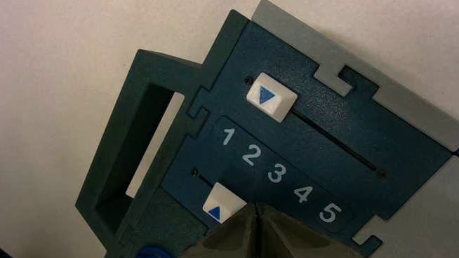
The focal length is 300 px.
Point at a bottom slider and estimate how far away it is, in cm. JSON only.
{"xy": [223, 204], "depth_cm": 14.9}
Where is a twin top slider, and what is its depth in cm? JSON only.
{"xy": [271, 97], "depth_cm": 12.1}
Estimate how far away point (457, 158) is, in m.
0.115
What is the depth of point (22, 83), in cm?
32.0
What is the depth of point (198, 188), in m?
0.160
